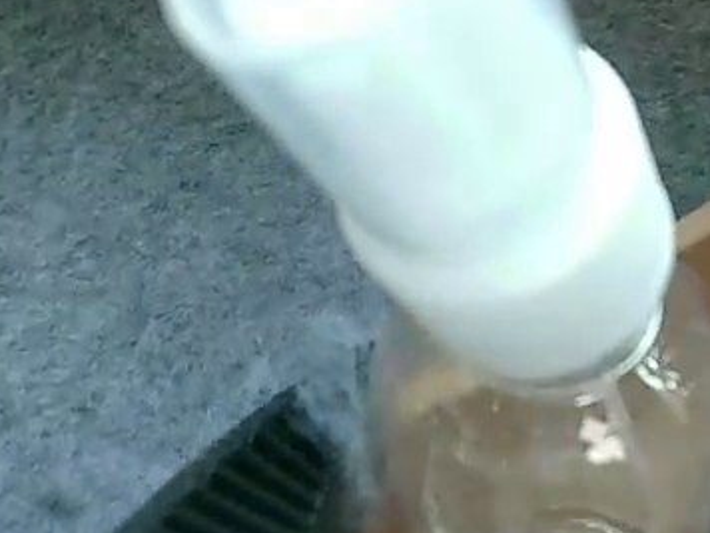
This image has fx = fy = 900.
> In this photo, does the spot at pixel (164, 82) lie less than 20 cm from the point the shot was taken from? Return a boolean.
false
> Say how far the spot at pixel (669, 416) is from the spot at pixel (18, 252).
18 cm
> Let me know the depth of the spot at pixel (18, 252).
23 cm
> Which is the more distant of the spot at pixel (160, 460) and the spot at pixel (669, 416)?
the spot at pixel (160, 460)
